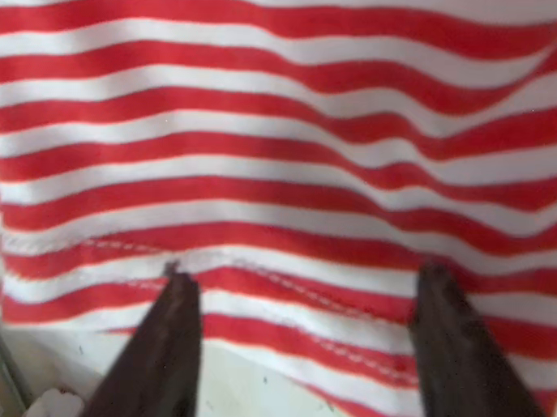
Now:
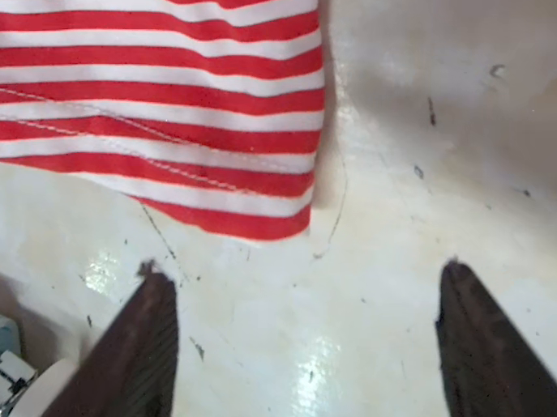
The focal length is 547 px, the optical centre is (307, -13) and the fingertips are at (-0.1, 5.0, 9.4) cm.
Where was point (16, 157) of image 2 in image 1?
[130, 327]
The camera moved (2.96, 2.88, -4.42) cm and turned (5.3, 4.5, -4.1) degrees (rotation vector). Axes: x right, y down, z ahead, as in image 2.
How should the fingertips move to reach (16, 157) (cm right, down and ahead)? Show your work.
Same point in image 1: (130, 327)
Lens distortion: small
Corrected for the turn = (130, 327) rotated by (-5.3, -4.5, 4.1) degrees = (39, 398)
Shift in y = 398 - 157 = 241 px
Pixels from centre = 398 - (-13) = 411 px
Depth = (focal length · move down - pixels from centre · move ahead) / shift = (547 · 2.88 - 411 · (-4.42)) / 241 = (1575.36 - (-1816.62)) / 241 = 3391.98 / 241 = 14.1 cm
Right of the camera ≈ -7.5 cm
Down from the camera ≈ 4.1 cm
From the fingertips = (right, down, depth) - fingertips = (-7.5, 4.1, 14.1) - (-0.1, 5.0, 9.4) = (-7.4, -0.9, 4.7) cm
Between the fingers? no
